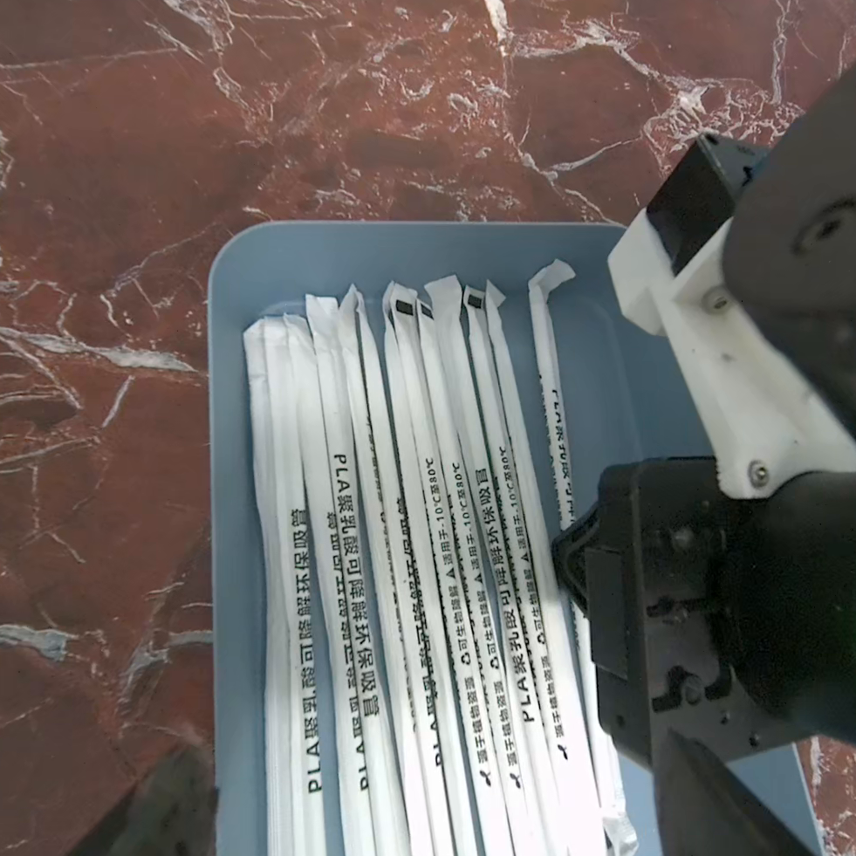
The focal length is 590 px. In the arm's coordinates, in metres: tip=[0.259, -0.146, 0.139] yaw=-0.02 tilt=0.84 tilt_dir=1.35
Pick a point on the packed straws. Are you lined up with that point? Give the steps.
Packed straws: at (413, 547)
Spot straight below the gripper: (361, 710)
Error right in the image ≈ 0.018 m
Error up in the image ≈ 0.053 m
Image right, in the arm's axes = (cos(yaw), sin(yaw)) = (cos(-0.02), sin(-0.02)) = (1.000, -0.020)
Image up, in the arm's axes = (-sin(yaw), cos(yaw)) = (0.020, 1.000)
Move = error right · image right + error up · image up = 0.018 · (1.000, -0.020) + 0.053 · (0.020, 1.000) = (0.019, 0.053) m
Target = tip + move = (0.259, -0.146) + (0.019, 0.053) = (0.278, -0.093) m
Length of the move = √(0.019² + 0.053²) = 0.056 m
Lined up (within 0.02 m)? 0.056 ≥ 0.02, so no
